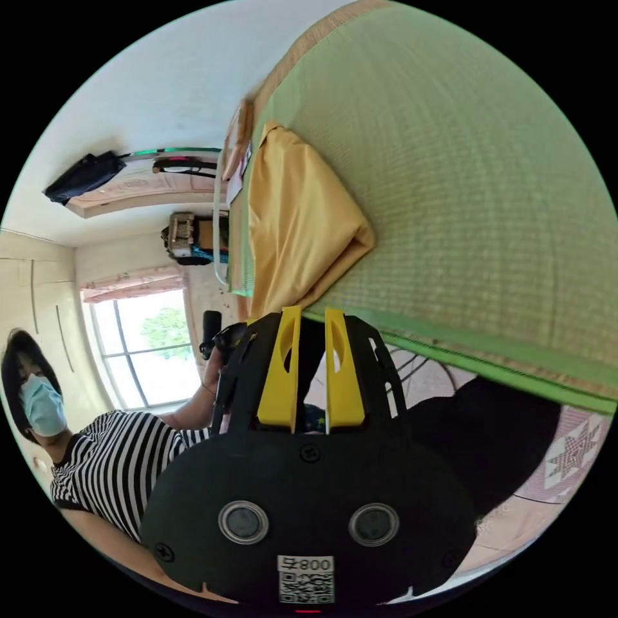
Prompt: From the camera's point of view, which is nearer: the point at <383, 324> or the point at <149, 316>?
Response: The point at <383, 324>.

